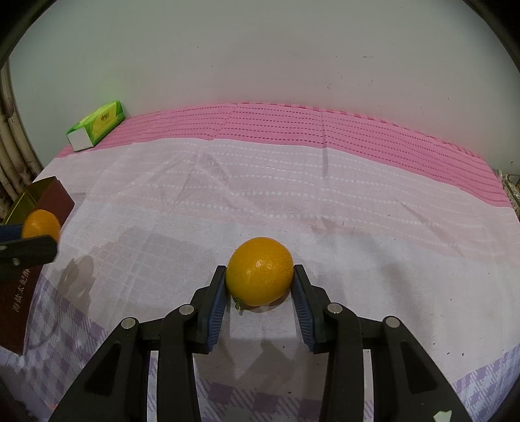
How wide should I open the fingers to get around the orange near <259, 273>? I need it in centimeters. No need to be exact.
4
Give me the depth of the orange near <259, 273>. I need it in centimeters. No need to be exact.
10
